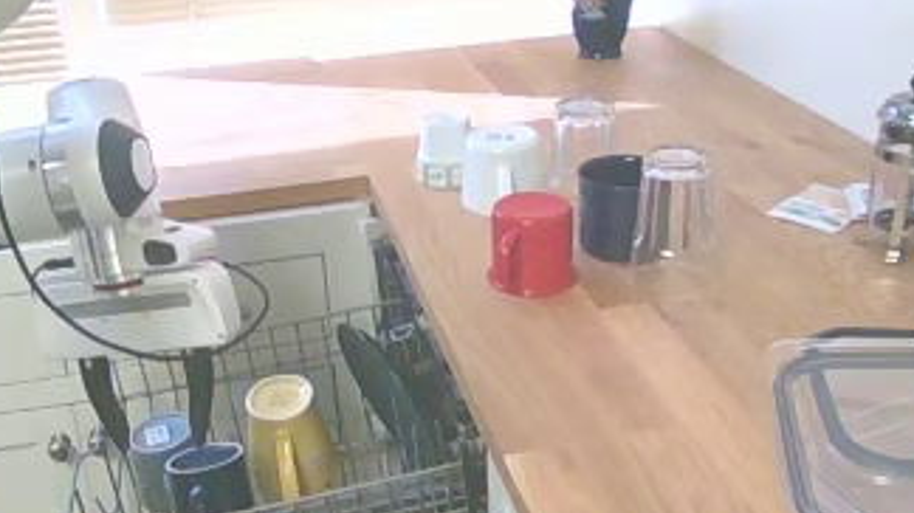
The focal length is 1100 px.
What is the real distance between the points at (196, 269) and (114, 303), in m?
0.099
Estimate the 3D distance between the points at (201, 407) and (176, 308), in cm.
10.1
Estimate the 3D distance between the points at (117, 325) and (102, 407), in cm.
9.0
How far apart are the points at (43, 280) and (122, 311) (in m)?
0.096
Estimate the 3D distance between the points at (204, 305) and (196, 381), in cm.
8.0
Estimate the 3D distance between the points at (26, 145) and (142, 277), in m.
0.175
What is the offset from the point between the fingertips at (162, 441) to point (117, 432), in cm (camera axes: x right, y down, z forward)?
-4.4, -0.8, 0.0
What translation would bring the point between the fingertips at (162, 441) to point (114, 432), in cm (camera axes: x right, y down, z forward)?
-4.7, -0.8, 0.1
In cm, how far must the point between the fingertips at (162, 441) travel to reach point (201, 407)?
6.2
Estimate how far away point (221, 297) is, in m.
1.009
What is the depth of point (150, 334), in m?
1.027
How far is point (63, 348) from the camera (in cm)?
105.7
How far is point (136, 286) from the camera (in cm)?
101.6
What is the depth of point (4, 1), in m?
0.753
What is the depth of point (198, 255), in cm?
100.2
